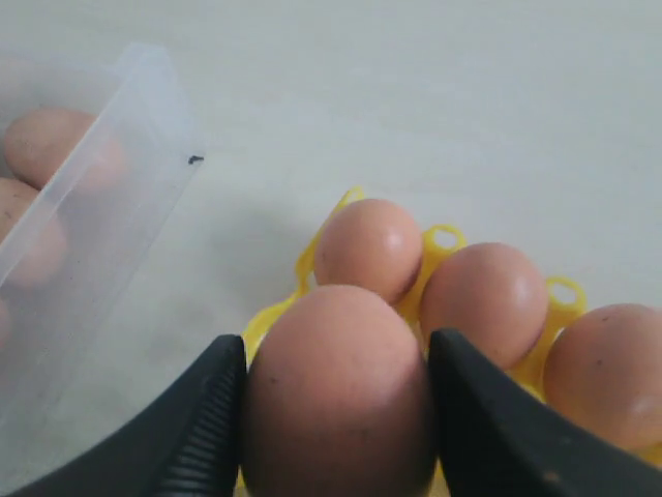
Input: Which one is farther, camera-wise: the point at x=358, y=408 or the point at x=254, y=239? Use a full sentence.
Output: Seen from the camera, of the point at x=358, y=408 and the point at x=254, y=239 the further one is the point at x=254, y=239.
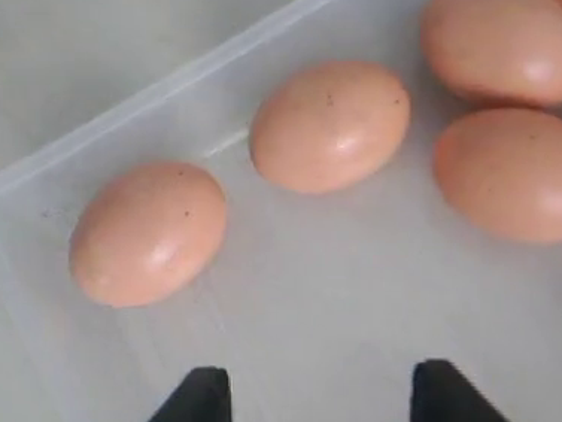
Input: Which one is farther, camera-wise: the point at x=418, y=66 or the point at x=526, y=181? Use a full sentence.
Output: Seen from the camera, of the point at x=418, y=66 and the point at x=526, y=181 the further one is the point at x=418, y=66.
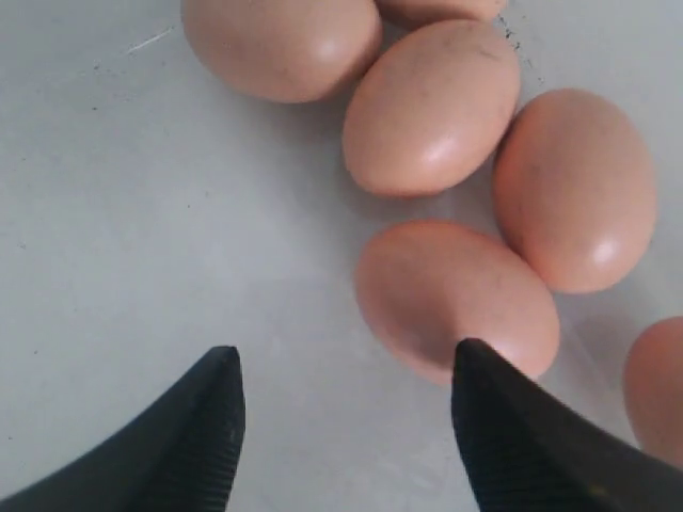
Input: Which one is farther, camera-wise: the point at x=549, y=463 or the point at x=428, y=172? Use a full sentence.
Output: Seen from the camera, of the point at x=549, y=463 and the point at x=428, y=172 the further one is the point at x=428, y=172.
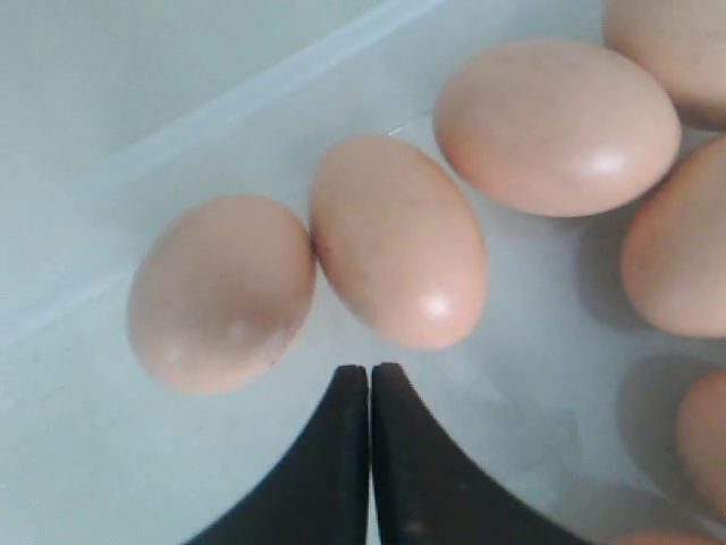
Input: Which one is farther, camera-wise: the point at x=656, y=63 or the point at x=306, y=450? Use a full sentence.
Output: Seen from the camera, of the point at x=656, y=63 and the point at x=306, y=450 the further one is the point at x=656, y=63.
